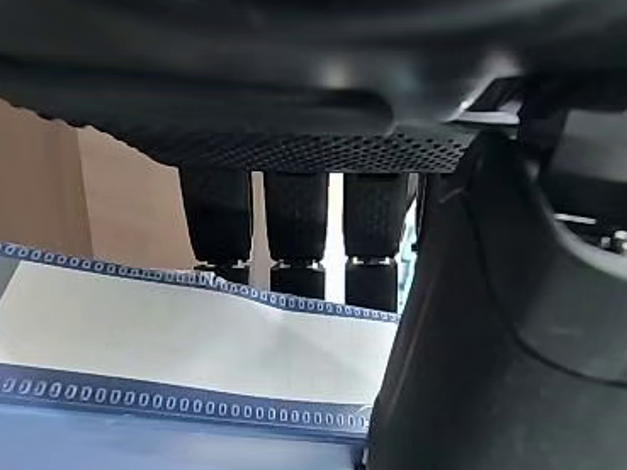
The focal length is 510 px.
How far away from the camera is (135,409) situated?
114 millimetres

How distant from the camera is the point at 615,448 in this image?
6.0 cm

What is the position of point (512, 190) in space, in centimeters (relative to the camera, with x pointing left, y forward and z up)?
(-2.3, 5.9, 0.5)

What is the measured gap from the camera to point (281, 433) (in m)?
0.11

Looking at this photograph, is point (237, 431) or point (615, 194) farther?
point (237, 431)

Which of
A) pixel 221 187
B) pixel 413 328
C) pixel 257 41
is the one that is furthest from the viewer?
pixel 221 187

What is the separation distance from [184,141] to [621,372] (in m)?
0.08

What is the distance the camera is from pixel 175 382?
11.6 centimetres

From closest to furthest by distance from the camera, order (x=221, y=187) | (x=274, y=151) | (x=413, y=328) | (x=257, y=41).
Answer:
(x=257, y=41)
(x=413, y=328)
(x=274, y=151)
(x=221, y=187)

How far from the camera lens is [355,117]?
0.06 metres

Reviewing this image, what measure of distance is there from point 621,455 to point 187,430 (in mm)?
85

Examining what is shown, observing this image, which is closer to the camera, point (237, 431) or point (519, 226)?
point (519, 226)

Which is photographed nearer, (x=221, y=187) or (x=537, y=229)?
(x=537, y=229)

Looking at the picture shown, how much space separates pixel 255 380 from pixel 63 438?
4.6 cm

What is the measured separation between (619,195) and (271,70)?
43 mm

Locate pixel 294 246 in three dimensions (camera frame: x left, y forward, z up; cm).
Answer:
(0.5, 15.1, -0.4)

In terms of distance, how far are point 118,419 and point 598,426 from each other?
0.10 m

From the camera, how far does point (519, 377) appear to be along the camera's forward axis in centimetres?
5.9

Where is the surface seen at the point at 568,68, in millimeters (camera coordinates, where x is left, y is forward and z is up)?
(-27, 54, 18)

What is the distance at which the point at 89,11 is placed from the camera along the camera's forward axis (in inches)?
2.09

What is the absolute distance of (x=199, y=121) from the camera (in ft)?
0.21

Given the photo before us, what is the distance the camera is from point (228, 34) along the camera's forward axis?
5.4cm

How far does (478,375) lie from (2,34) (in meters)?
0.07
